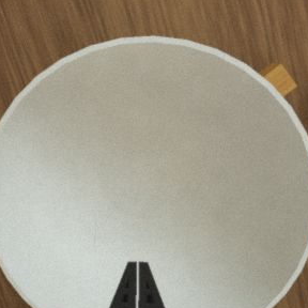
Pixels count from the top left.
### Say how far the cube at (278, 78) is from the bowl at (151, 187). Round it. Spell it out.
Five inches.

### Farther one, the surface at (271, 139) or the bowl at (151, 187)?
The bowl at (151, 187).

### Could you estimate how far the surface at (181, 59) is from the camera? Round it. Spell it out.
Eight inches.

### Find the distance between the surface at (177, 151) and the surface at (245, 58). Round it. Spell it out.
Three inches.

### What is the depth value of the cube at (278, 78)? Round it. Spell it out.
Ten inches.

### Camera-to-surface at (177, 151) range? Round it. Spell it out.
Eleven inches.

